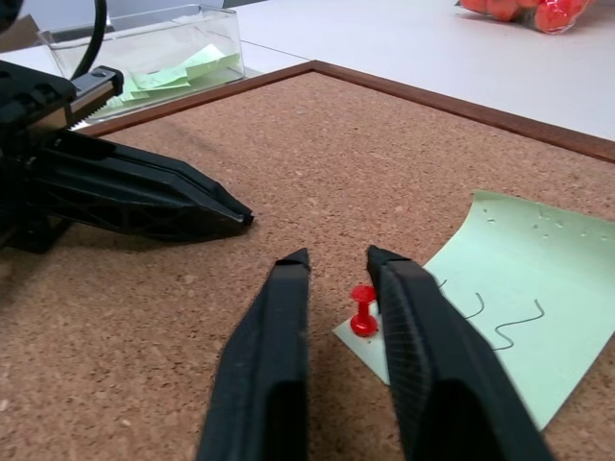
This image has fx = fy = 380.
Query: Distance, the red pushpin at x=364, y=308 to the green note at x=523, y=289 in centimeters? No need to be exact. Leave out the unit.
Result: 5
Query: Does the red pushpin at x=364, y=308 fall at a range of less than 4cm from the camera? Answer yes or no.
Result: no
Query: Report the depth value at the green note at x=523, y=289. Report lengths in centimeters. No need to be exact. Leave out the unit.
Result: 11
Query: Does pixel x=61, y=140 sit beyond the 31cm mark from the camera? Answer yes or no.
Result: no
